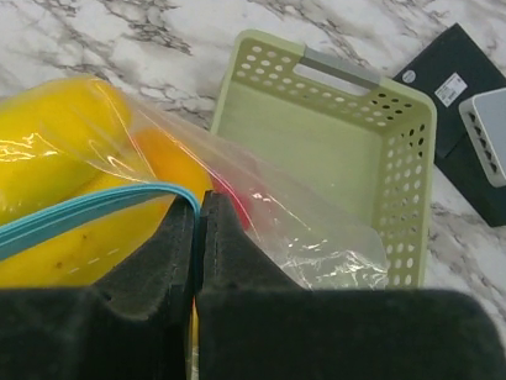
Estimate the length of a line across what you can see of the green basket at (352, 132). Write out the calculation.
Real span ≈ 22.9 cm
Edges: (237, 42), (428, 209)
Span in pixels = √((428 − 237)² + (209 − 42)²) = 254 px
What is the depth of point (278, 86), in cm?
49.9
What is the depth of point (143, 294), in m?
0.07
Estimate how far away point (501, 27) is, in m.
0.65
